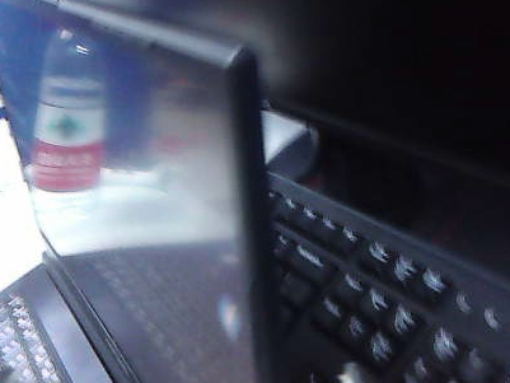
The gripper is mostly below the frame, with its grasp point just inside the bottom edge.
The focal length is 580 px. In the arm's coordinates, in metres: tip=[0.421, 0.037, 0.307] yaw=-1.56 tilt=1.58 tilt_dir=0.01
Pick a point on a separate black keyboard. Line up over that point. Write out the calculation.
Separate black keyboard: at (420, 316)
Where the gripper would land: below the image
Offset right in the image ≈ 0.050 m
Offset up in the image ≈ 0.150 m
Image right, in the arm's axes = (cos(yaw), sin(yaw)) = (cos(-1.56), sin(-1.56)) = (0.011, -1.000)
Image up, in the arm's axes = (-sin(yaw), cos(yaw)) = (1.000, 0.011)
Move = offset right × image right + offset up × image up = 0.050 × (0.011, -1.000) + 0.150 × (1.000, 0.011) = (0.151, -0.048) m
Goal = tip + move = (0.421, 0.037) + (0.151, -0.048) = (0.572, -0.011) m
Distance to move = √(0.151² + (-0.048)²) = 0.158 m
Lined up to begin with (within 0.02 m)? 0.158 ≥ 0.02, so no
